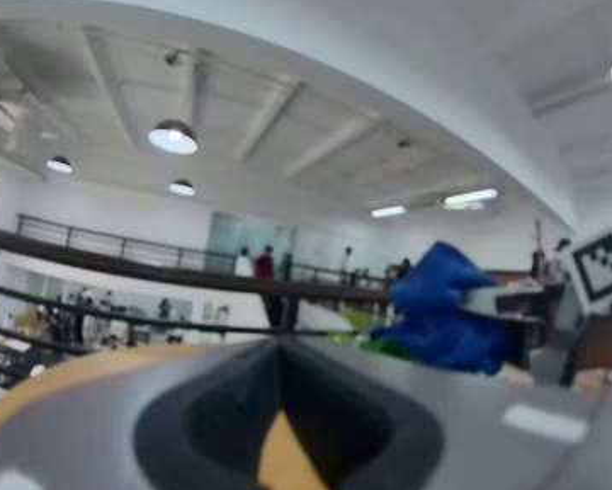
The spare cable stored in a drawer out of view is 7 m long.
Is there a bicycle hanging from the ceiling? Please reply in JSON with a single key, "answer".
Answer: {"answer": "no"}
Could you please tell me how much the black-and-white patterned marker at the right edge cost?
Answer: Can't tell from the photo.
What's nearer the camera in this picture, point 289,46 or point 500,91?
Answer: Point 289,46 is closer to the camera.
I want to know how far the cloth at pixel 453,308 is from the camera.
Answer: Estimated at 0.9 feet.
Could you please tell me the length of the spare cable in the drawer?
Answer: The spare cable is 7 m long.
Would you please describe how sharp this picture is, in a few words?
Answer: Rather blurry and soft overall.
